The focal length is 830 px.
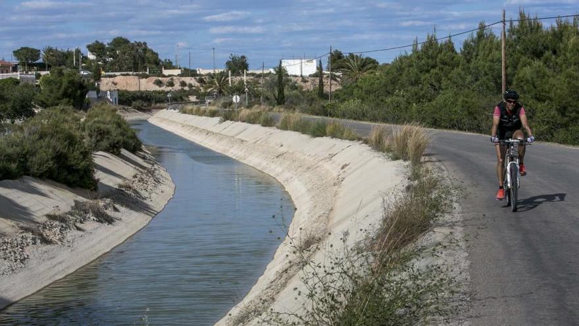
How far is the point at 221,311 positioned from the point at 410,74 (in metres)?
48.2

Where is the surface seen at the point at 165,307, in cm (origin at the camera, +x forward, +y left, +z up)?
(1480, 221, -258)

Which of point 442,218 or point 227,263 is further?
point 227,263

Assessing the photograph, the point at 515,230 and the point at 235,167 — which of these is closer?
the point at 515,230

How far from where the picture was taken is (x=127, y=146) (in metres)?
43.8

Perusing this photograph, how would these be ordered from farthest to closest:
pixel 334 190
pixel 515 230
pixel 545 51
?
pixel 545 51, pixel 334 190, pixel 515 230

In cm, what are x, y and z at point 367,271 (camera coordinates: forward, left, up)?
(927, -87, -120)

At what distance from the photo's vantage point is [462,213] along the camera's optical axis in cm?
1338

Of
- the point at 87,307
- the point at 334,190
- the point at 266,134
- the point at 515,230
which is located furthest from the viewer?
the point at 266,134

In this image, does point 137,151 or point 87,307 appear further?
point 137,151

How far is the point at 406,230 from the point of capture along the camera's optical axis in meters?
11.3

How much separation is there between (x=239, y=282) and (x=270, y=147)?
30.8 meters

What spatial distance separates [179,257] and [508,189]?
29.6 ft

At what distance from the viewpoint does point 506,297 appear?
837cm

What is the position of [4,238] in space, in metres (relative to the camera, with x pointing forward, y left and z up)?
(18.62, 6.39, -1.70)

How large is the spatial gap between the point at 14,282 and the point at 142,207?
37.9ft

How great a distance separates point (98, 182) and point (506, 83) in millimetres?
23112

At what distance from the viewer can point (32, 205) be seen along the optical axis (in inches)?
864

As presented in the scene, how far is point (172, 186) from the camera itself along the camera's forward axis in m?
36.2

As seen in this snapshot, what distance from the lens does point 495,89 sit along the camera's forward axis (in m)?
43.8

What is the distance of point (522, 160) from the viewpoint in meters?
13.3

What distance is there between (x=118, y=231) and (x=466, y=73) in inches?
1272

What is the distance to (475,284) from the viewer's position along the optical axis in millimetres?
8945
